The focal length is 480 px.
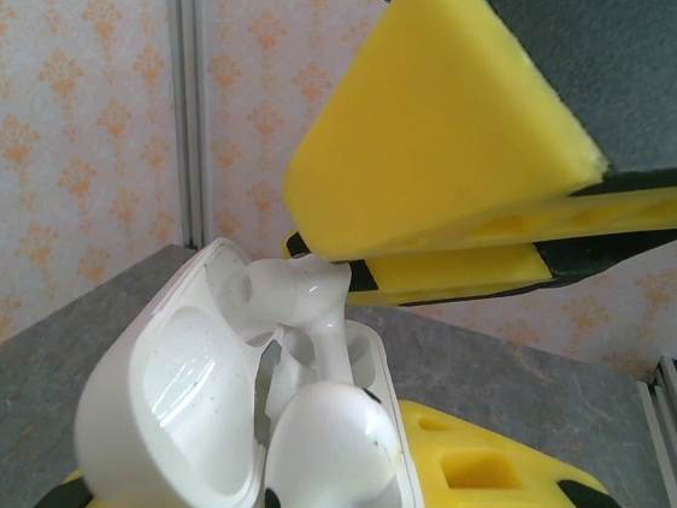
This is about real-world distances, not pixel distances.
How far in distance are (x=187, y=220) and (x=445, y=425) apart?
2.567 ft

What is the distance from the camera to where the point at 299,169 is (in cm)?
7.0

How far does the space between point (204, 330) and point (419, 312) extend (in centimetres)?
67.5

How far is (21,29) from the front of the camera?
47.3 centimetres

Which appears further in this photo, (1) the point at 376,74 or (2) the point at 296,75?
(2) the point at 296,75

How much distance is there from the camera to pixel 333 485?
5.0cm

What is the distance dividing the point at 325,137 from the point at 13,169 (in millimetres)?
566

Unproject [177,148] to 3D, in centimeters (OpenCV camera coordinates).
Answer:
(-25.6, -16.8, 74.3)

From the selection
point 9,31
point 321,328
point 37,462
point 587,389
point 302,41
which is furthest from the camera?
point 302,41

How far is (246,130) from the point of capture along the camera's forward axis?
0.722 metres

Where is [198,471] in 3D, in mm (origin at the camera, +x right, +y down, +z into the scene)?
(-15, 23, 50)

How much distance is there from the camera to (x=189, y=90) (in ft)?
2.300

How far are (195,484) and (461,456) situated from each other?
0.125ft

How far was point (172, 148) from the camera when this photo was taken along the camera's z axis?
2.425 feet

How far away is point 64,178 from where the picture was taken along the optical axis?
0.566m

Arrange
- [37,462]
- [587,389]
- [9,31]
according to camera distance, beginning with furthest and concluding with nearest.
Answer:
1. [587,389]
2. [9,31]
3. [37,462]

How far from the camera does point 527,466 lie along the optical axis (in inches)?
2.58

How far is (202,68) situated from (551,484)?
2.437 feet

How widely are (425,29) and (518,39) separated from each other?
11 millimetres

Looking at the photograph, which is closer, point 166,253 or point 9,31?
point 9,31

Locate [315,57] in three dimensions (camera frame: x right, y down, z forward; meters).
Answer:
(-0.032, -0.268, 0.640)

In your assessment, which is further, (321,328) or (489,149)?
(321,328)

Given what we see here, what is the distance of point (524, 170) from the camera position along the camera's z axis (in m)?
0.052
